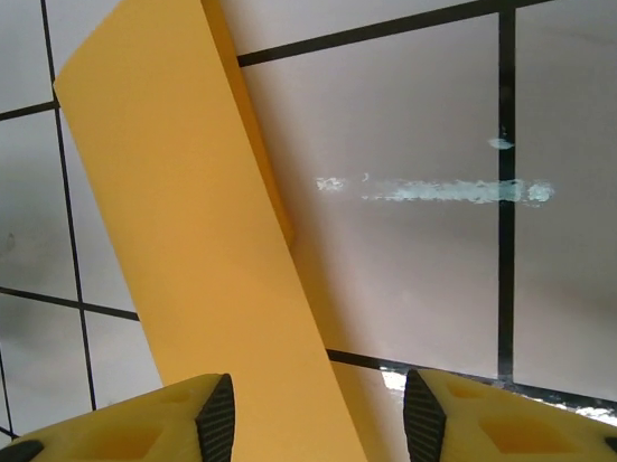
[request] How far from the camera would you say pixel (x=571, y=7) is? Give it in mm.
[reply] about 100 mm
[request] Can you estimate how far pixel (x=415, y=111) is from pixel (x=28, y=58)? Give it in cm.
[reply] about 20.0 cm
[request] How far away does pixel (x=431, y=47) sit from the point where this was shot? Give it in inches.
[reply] about 4.6 in
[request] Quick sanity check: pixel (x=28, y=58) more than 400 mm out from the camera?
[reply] no
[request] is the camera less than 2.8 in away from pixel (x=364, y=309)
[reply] no
